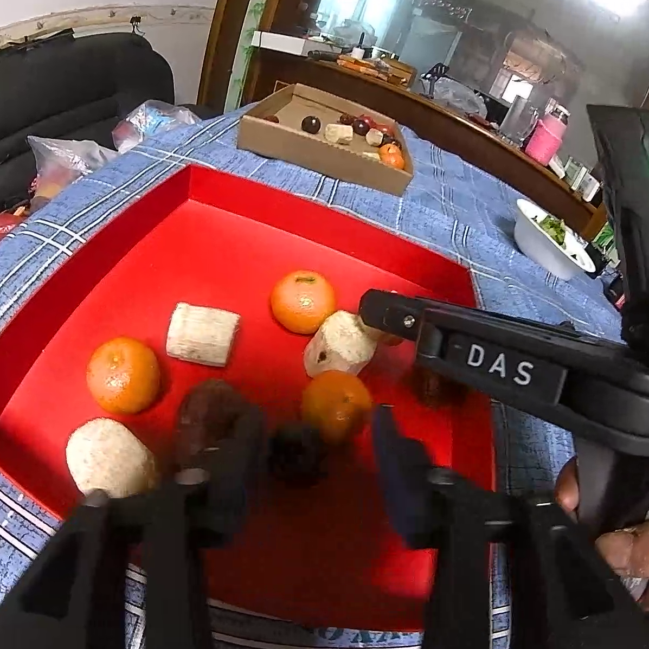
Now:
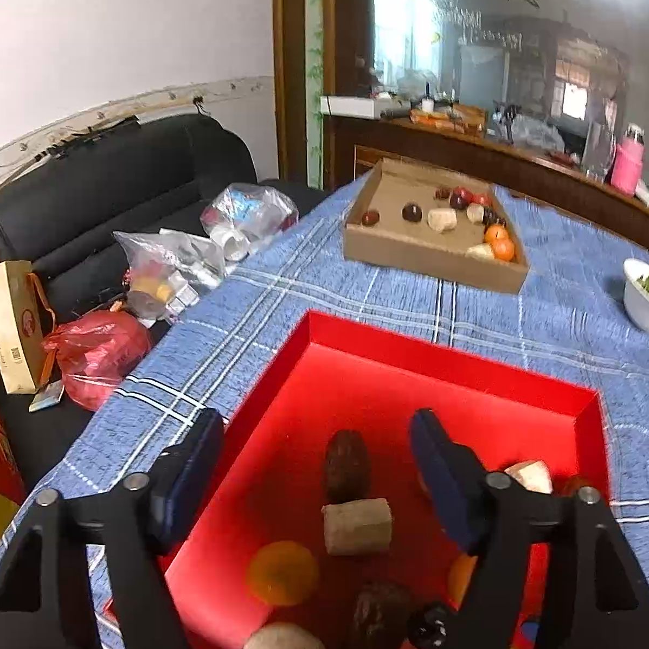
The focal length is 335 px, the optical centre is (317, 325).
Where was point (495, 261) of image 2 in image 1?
[379, 162]
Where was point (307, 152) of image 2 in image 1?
[229, 83]
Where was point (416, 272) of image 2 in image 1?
[301, 166]
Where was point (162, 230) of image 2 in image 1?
[75, 140]
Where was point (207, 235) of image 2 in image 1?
[116, 148]
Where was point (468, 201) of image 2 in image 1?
[369, 127]
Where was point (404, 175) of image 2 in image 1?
[313, 100]
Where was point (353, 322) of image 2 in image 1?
[232, 176]
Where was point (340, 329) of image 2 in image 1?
[218, 183]
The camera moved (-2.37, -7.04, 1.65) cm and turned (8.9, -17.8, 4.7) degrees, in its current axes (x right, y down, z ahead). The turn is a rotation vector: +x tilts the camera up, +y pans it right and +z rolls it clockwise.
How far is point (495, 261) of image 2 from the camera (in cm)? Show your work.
In image 1: (379, 162)
Lens distortion: too large to triangulate
Depth ≈ 30.0 cm
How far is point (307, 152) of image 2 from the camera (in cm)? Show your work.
In image 1: (229, 83)
Lens distortion: too large to triangulate
Depth ≈ 130.5 cm
